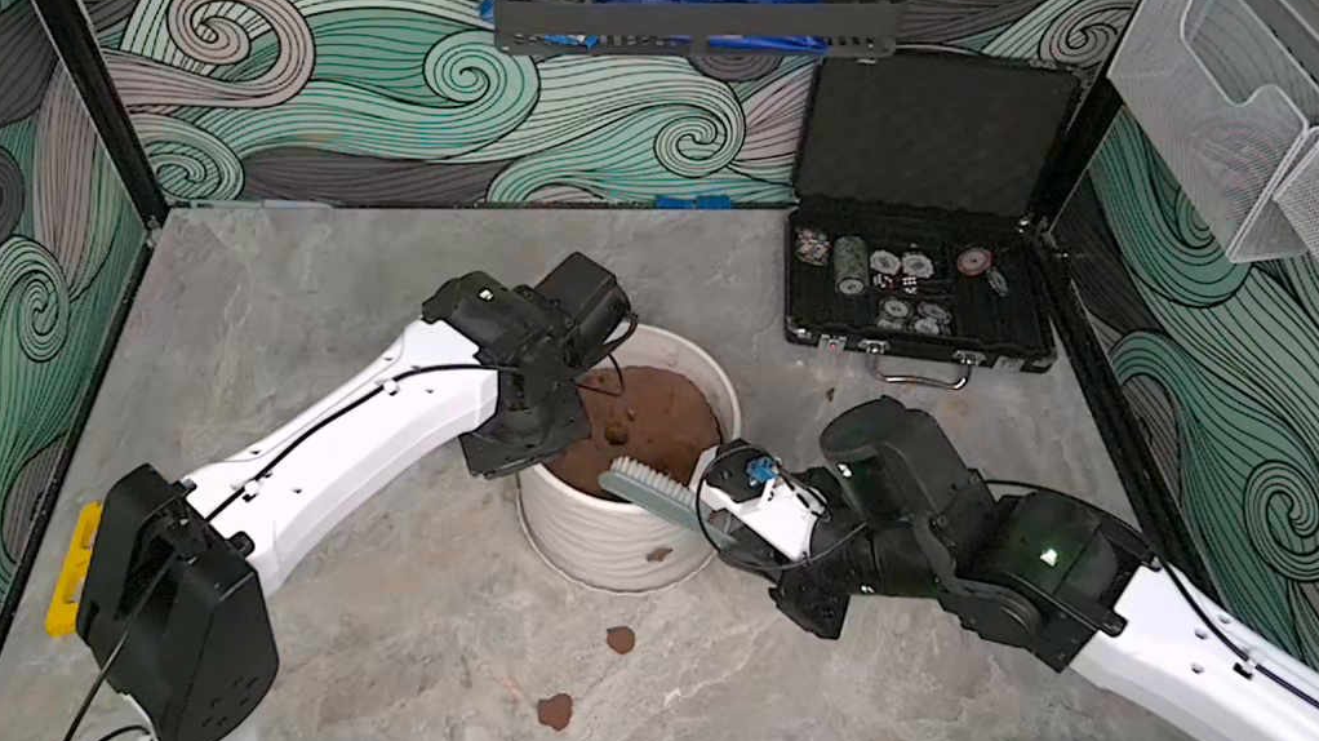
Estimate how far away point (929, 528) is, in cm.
53.0
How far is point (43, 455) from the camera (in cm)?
102.1
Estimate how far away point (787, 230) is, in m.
1.186
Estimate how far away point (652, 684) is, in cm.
84.5
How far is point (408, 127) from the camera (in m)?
1.186
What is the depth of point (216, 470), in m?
0.483
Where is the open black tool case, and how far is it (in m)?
(915, 249), 1.177 m
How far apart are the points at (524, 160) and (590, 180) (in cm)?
9.1
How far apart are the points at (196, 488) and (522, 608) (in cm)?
49.5
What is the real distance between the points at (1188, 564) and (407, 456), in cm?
88.0
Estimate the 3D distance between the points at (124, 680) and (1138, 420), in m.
1.076
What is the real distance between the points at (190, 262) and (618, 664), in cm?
71.4
